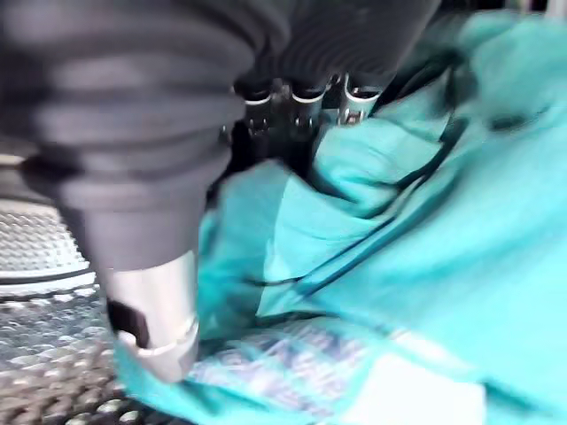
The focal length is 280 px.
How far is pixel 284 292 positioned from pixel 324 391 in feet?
0.123

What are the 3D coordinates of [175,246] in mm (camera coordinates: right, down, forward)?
(-23, 5, 68)

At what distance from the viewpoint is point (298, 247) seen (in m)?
0.112

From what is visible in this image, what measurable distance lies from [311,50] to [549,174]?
0.271 ft

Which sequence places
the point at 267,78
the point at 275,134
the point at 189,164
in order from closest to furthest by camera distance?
the point at 189,164 < the point at 267,78 < the point at 275,134

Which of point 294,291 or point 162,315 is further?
point 294,291

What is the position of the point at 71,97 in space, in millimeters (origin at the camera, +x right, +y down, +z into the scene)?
(-31, -20, 44)

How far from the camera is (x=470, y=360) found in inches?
3.96

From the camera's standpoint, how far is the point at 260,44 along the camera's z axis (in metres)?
0.061

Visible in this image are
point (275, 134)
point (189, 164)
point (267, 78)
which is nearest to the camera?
point (189, 164)

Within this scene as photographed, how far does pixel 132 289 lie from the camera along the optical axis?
70 millimetres

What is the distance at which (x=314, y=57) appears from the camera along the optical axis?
73mm

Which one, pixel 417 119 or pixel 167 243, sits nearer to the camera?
pixel 167 243

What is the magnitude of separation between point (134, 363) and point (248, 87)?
0.347ft

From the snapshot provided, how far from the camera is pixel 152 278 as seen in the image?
70 millimetres

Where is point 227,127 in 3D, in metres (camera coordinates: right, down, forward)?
(-0.010, -0.024, 0.067)

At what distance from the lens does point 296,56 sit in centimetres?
7.1

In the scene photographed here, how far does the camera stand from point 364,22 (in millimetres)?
61

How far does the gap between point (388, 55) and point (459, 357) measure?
4.06 inches

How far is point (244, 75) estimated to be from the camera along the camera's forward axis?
0.074 metres

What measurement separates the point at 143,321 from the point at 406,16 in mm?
97

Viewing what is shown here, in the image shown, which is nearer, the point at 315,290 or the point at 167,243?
the point at 167,243

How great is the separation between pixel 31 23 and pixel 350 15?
0.056 metres
